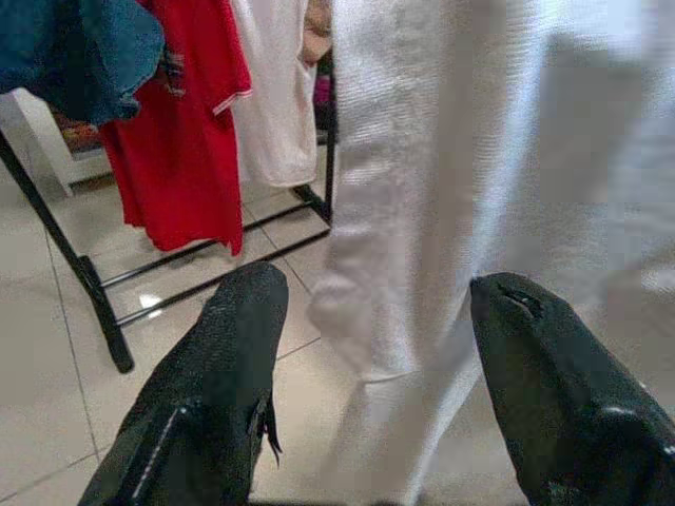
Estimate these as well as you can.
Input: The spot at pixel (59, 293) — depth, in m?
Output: The estimated depth of the spot at pixel (59, 293) from the camera is 1.026 m.
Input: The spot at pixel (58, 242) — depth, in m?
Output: The estimated depth of the spot at pixel (58, 242) from the camera is 0.825 m.
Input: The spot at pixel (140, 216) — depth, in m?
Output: The estimated depth of the spot at pixel (140, 216) from the camera is 0.941 m.
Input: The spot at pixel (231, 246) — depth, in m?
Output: The estimated depth of the spot at pixel (231, 246) from the camera is 0.993 m.
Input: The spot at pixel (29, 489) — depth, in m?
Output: The estimated depth of the spot at pixel (29, 489) from the camera is 0.787 m.
